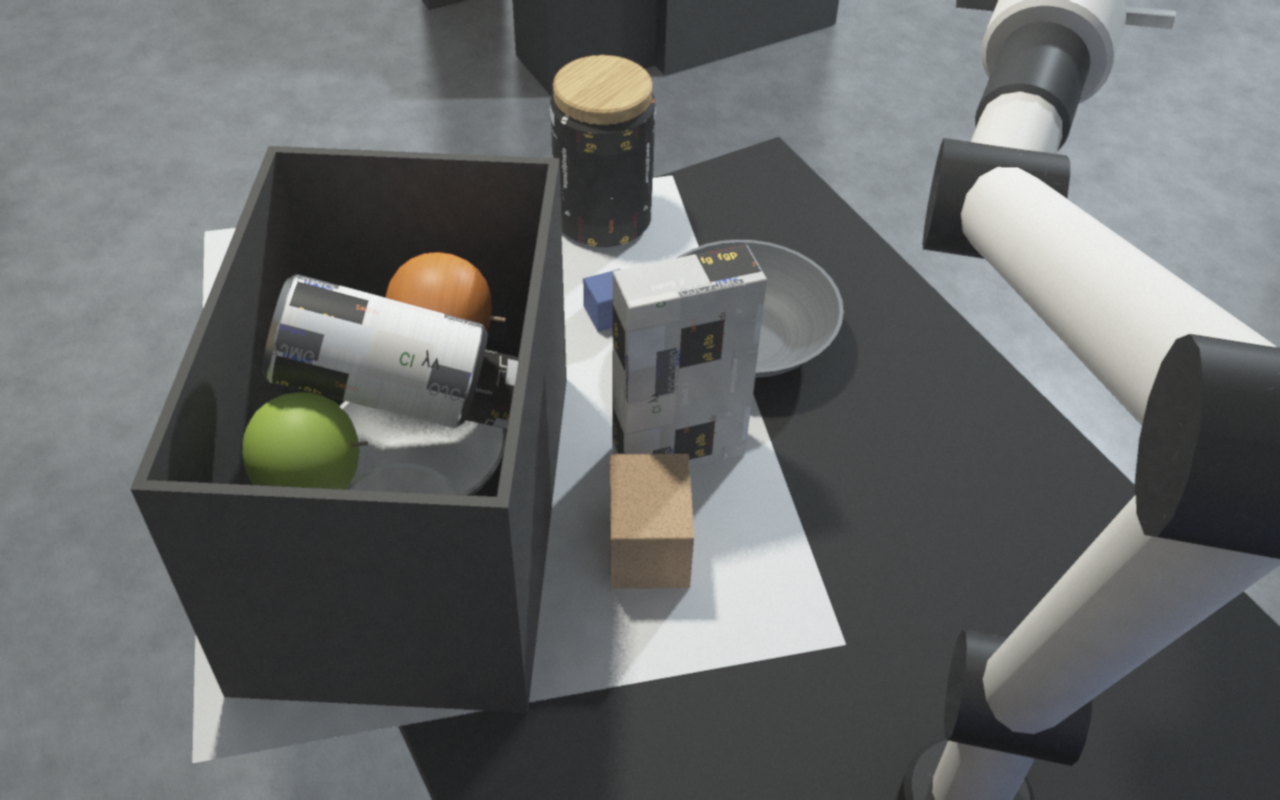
What's the z-distance of the can at 374,352 from the camera?
Answer:
73.5 centimeters
What's the distance to the box at 686,354 from the camera position?
Answer:
87.4 centimeters
The jar at 604,149 is how far from the camera?
Answer:
105.4 centimeters
quick check: pixel 1067,621 or pixel 181,781 closer to cam?
Answer:
Pixel 1067,621
